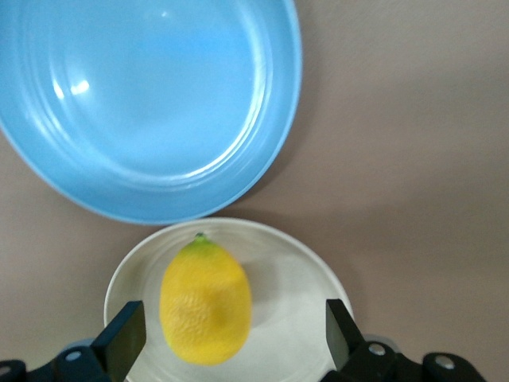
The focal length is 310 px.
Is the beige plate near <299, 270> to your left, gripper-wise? no
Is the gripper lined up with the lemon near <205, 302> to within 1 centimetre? no
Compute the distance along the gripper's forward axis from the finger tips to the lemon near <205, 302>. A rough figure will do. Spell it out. three centimetres
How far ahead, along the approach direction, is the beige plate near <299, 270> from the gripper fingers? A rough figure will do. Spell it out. seven centimetres
